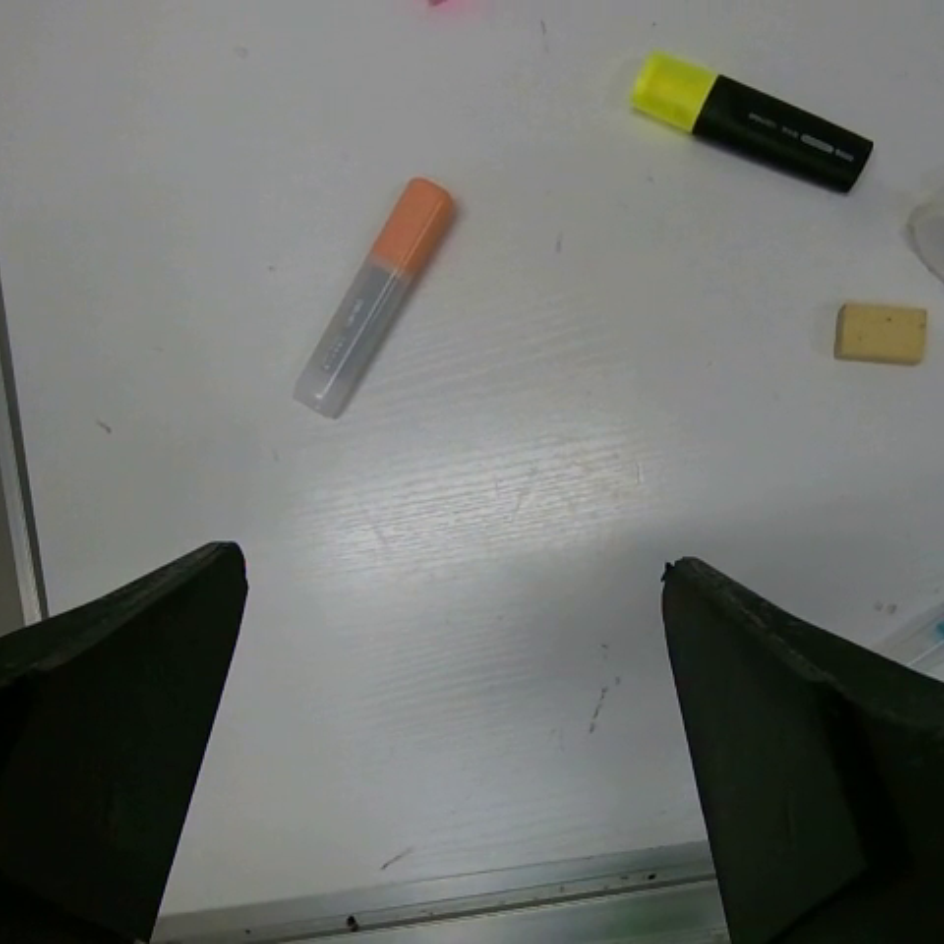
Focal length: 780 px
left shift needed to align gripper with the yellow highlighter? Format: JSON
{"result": false}
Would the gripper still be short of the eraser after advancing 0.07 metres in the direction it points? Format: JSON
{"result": true}
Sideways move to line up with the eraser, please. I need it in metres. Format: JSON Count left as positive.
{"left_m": -0.171}
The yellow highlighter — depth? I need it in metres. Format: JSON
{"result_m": 0.328}
